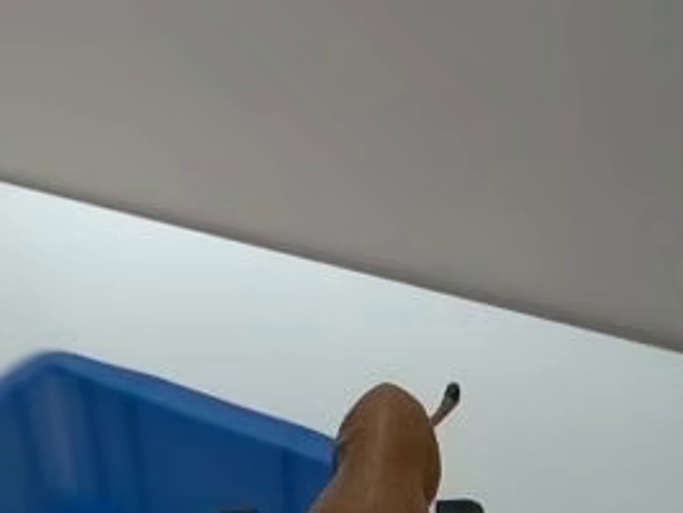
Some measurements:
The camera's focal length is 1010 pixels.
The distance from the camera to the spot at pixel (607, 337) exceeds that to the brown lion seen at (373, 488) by 38.1 centimeters.
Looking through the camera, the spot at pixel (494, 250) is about 57.4 centimeters away.
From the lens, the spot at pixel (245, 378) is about 52.5 centimeters away.
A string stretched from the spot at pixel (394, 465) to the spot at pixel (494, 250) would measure 40.8 centimeters.
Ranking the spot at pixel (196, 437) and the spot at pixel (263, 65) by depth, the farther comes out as the spot at pixel (263, 65).
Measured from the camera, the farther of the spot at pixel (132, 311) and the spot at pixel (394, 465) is the spot at pixel (132, 311).
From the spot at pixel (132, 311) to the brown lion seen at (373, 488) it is 43.1 centimeters.
